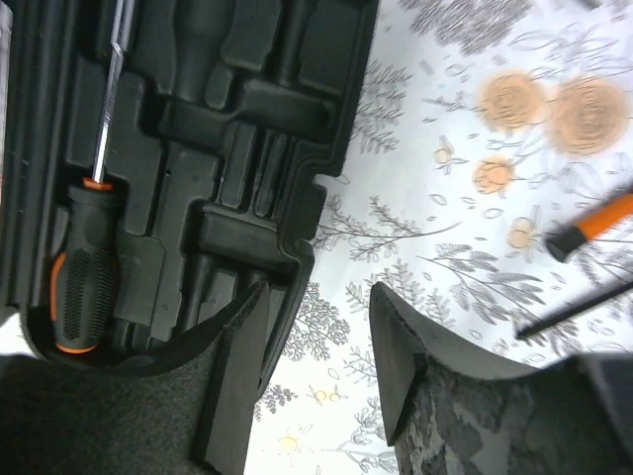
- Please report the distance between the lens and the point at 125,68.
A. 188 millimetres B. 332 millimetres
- A.
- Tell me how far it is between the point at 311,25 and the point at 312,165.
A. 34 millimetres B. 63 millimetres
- B.
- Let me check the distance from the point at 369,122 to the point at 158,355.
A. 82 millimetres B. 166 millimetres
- B.
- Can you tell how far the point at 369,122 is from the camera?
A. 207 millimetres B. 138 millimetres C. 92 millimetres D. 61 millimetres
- A.
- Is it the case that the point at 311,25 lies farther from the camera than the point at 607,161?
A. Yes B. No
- B.
